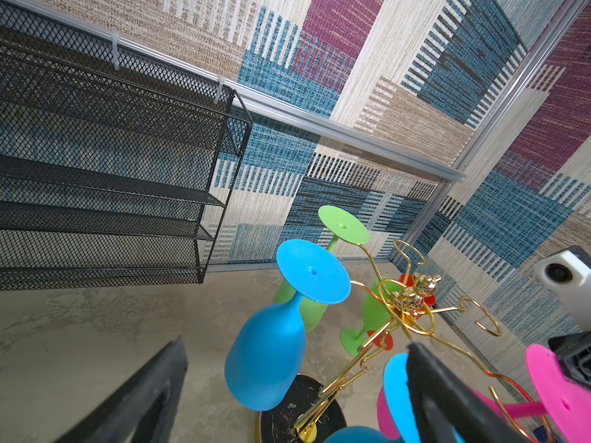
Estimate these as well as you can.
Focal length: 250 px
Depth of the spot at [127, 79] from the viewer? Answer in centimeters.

Roughly 33.5 cm from the viewpoint.

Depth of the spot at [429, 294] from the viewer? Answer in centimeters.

Roughly 25.0 cm from the viewpoint.

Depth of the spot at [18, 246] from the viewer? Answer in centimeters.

Roughly 38.8 cm from the viewpoint.

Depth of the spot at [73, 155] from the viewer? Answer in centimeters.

Roughly 38.9 cm from the viewpoint.

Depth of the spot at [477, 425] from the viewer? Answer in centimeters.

Roughly 6.5 cm from the viewpoint.

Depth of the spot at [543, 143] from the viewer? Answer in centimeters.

Roughly 67.5 cm from the viewpoint.

